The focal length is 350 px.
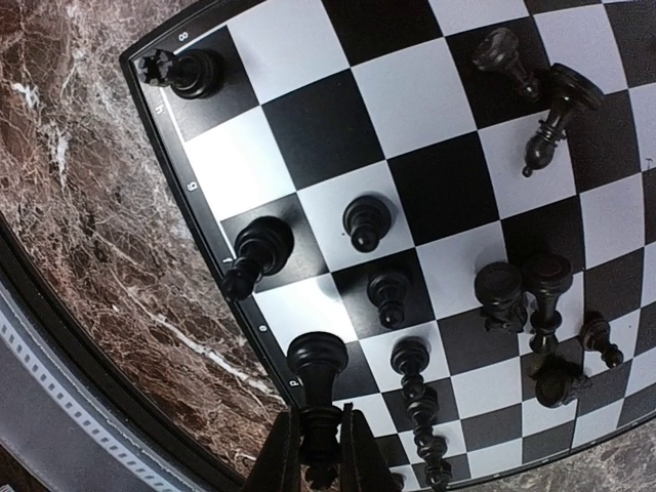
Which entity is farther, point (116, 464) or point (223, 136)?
point (116, 464)

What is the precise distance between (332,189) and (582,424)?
7.34 inches

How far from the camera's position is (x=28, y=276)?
0.182 metres

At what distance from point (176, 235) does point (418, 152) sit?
0.355 feet

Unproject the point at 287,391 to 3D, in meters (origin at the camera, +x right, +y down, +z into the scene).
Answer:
(-0.014, 0.067, 0.153)

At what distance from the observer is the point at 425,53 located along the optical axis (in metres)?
0.094

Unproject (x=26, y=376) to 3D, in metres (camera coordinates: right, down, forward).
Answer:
(-0.269, 0.120, 0.230)

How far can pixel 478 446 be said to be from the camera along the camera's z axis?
0.500 feet

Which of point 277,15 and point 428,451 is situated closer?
point 277,15

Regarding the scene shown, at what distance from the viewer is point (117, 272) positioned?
16.5cm

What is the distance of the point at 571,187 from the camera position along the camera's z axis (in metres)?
0.100

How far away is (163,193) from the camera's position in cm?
14.3

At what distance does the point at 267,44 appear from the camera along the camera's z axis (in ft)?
0.328

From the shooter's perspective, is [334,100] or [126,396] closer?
[334,100]

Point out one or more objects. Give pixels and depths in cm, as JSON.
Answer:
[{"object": "board", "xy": [410, 92], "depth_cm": 9.9}]

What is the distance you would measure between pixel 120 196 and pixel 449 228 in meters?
0.143

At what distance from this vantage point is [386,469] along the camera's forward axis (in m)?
0.063

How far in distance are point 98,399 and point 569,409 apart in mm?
311
